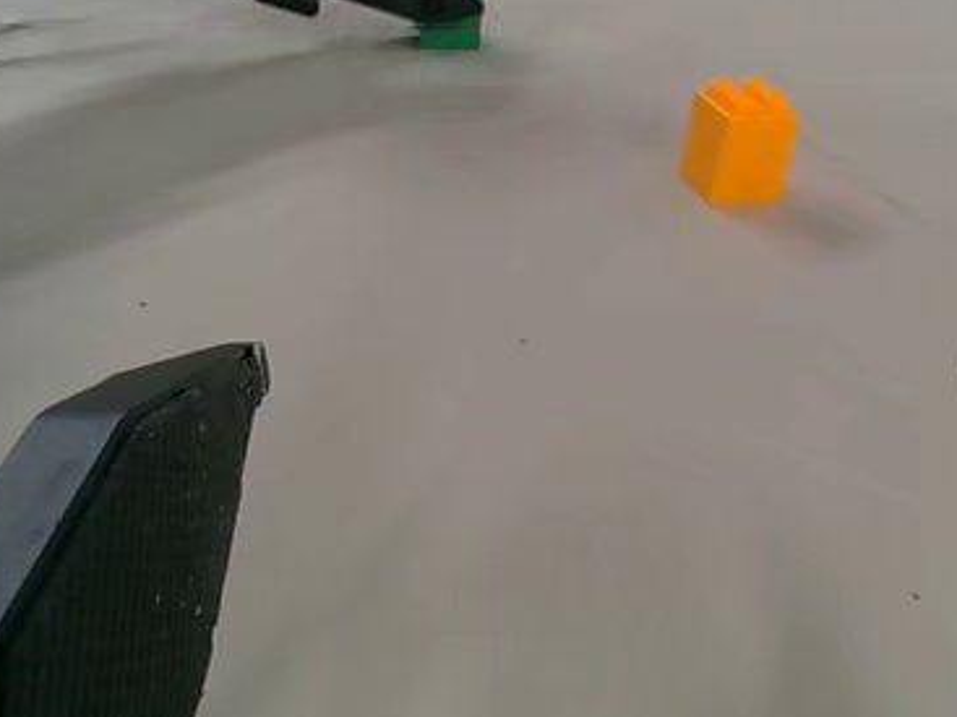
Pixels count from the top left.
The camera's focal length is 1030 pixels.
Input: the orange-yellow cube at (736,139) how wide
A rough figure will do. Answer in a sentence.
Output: The real-world width of the orange-yellow cube at (736,139) is close to 43 mm.
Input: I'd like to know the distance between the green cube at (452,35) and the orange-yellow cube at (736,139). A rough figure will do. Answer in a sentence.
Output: In the real scene, the green cube at (452,35) and the orange-yellow cube at (736,139) are separated by 191 mm, point to point.
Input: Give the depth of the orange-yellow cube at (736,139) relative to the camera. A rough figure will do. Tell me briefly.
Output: The orange-yellow cube at (736,139) sits 397 mm from the camera.
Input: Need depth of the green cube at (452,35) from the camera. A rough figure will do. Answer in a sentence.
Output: The camera sees the green cube at (452,35) at a depth of 522 mm.
